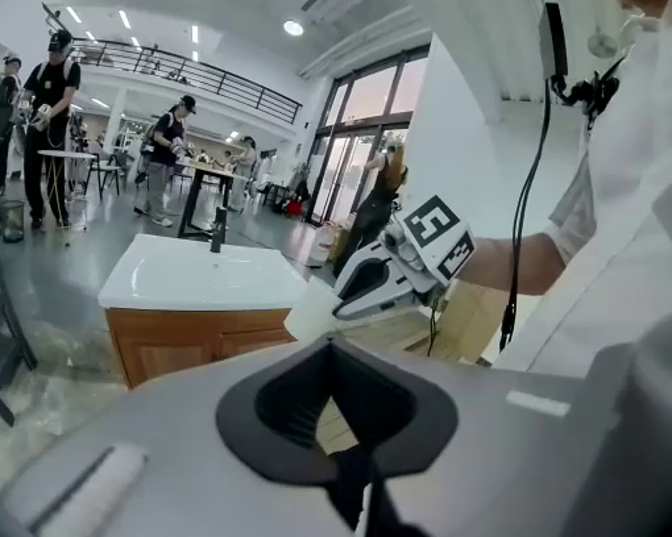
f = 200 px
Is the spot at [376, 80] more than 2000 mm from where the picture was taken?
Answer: Yes.
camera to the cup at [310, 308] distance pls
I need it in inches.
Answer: 10.6 in.
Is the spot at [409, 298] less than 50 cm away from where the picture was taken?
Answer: Yes.
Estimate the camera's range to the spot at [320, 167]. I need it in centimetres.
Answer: 431.8 cm.
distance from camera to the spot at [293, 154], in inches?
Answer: 187.1 in.
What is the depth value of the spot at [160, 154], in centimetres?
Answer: 153.0 cm.
